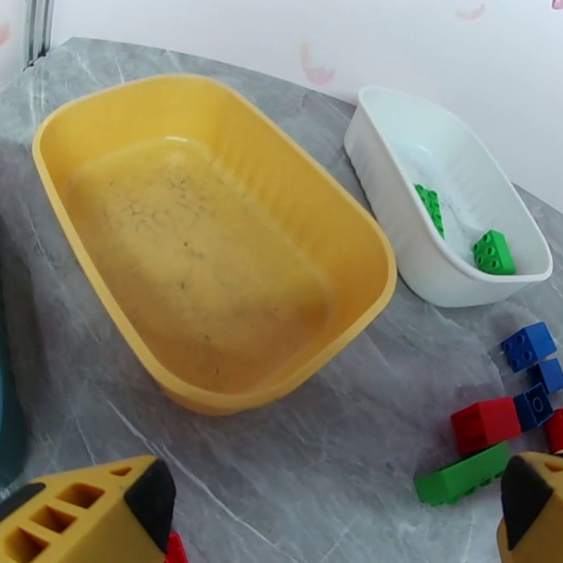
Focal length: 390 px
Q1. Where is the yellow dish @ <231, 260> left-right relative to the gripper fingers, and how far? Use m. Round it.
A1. Left 0.08 m.

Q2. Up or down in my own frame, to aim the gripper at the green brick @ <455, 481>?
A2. Down.

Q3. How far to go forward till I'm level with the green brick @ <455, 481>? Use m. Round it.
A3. ~0.07 m.

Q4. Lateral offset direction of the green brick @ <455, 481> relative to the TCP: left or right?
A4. Right.

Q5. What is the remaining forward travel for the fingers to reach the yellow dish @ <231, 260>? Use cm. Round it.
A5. ~18 cm.

